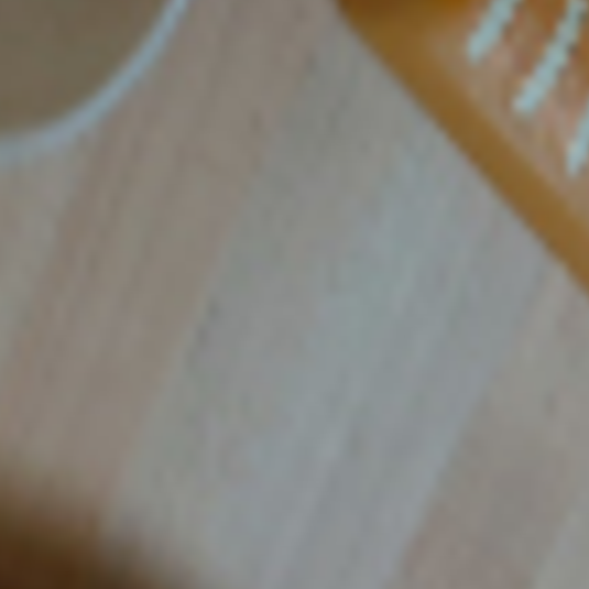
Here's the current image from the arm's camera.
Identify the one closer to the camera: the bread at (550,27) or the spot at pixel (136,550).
the bread at (550,27)

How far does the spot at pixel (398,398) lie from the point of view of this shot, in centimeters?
33.2 cm

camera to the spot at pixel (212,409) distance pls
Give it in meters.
0.335 m

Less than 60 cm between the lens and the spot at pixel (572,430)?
yep

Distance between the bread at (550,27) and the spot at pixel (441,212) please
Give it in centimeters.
4.6 cm

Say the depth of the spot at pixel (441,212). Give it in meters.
0.318 m

